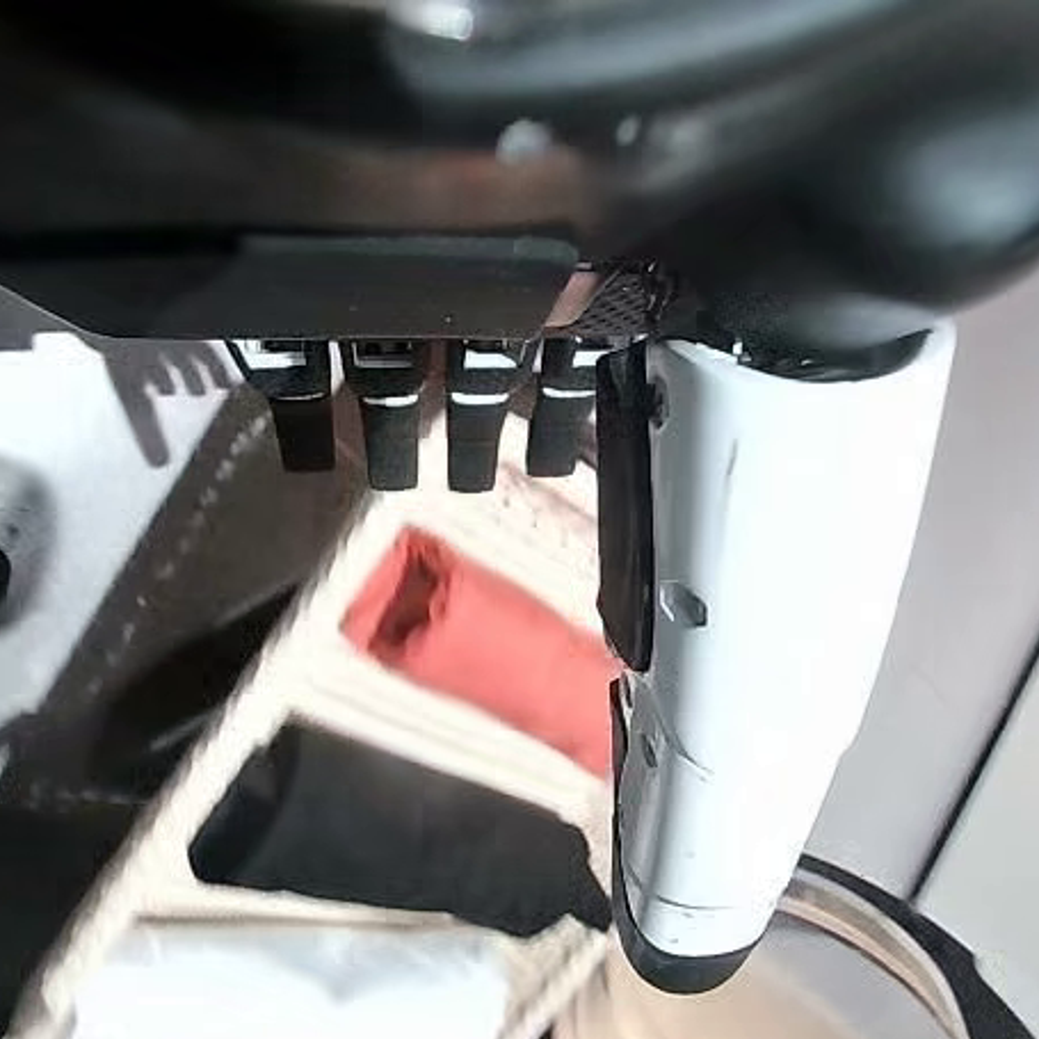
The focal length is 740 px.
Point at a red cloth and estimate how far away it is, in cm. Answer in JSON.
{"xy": [435, 615], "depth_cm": 32.9}
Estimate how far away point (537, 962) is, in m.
0.50
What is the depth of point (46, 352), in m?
0.56
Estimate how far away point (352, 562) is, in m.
0.30
